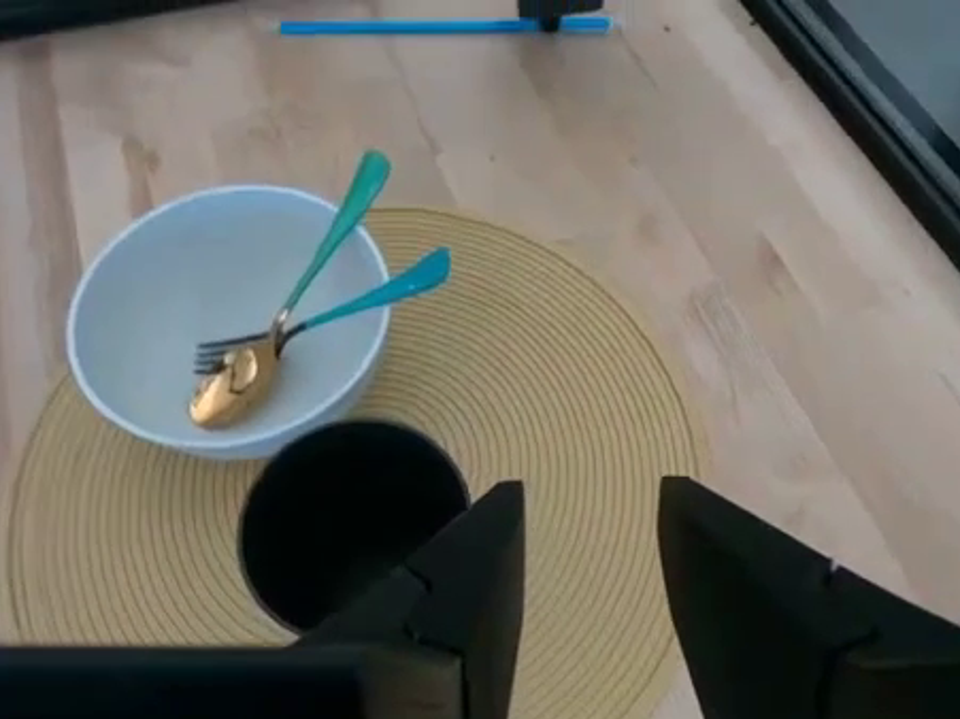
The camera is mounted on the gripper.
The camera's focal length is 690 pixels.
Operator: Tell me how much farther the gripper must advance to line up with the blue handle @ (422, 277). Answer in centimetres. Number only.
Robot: 21.9
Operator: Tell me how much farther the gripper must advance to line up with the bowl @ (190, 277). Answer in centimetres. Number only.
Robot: 27.0
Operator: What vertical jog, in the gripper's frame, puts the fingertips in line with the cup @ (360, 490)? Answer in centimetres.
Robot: down 7.4
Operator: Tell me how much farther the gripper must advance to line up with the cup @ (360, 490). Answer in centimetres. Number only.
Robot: 13.6
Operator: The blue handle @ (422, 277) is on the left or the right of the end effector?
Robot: left
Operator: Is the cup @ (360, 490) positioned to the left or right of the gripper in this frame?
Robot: left
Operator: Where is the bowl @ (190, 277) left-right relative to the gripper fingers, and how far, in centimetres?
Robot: left 19.1
